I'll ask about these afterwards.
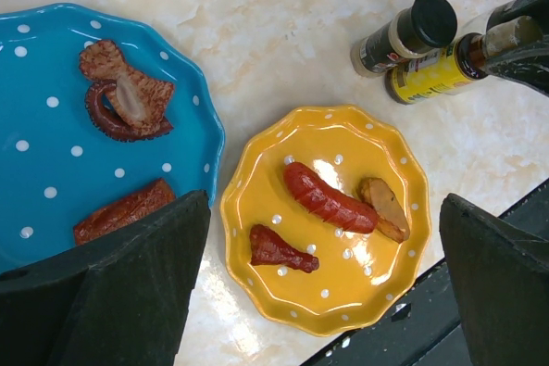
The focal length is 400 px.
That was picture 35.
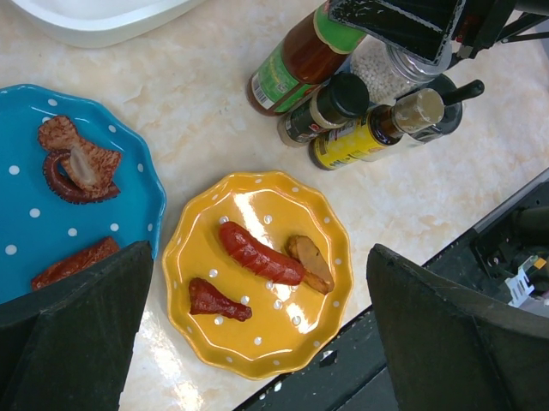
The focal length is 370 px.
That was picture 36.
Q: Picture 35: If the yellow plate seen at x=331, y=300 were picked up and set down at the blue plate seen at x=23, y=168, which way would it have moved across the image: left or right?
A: left
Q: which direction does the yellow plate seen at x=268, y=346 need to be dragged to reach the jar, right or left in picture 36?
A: right
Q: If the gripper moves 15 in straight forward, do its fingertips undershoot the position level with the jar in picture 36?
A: No
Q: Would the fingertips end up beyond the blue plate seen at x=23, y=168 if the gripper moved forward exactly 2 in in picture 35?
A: No
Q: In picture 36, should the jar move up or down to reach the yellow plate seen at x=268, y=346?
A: down
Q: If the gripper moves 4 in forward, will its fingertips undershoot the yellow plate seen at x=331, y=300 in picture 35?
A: No
